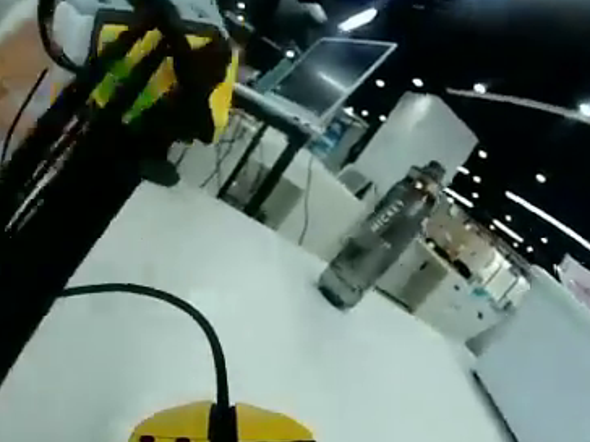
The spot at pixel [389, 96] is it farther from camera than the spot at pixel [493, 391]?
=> Yes
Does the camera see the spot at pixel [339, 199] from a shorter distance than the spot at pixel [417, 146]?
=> Yes
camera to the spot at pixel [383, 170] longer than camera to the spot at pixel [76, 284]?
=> Yes
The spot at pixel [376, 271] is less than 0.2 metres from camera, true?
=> No
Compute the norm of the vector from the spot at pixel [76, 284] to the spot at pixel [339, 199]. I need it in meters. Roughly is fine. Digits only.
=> 2.2
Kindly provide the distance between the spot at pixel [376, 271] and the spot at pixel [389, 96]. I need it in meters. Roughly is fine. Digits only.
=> 5.7
